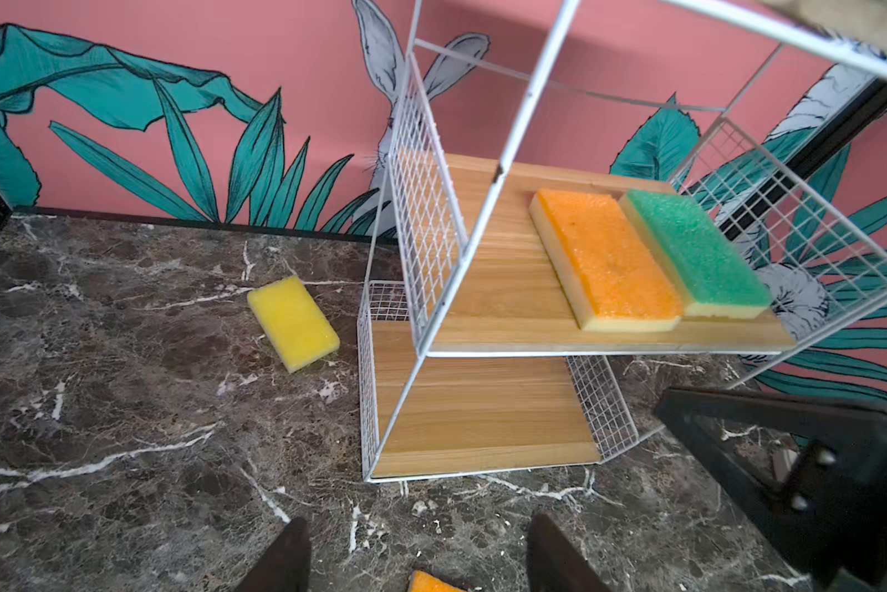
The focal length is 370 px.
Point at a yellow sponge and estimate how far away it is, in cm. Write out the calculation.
Pixel: (294, 322)
Endpoints: (271, 283), (316, 360)
Apparent span = √((316 − 271)² + (360 − 283)²) = 89 px
Real span ≈ 11.8 cm
Depth = focal length × real span ÷ apparent span = 370 × 11.8 ÷ 89 = 49.1 cm
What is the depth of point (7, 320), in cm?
40.8
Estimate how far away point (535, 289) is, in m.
0.258
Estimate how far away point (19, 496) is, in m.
0.328
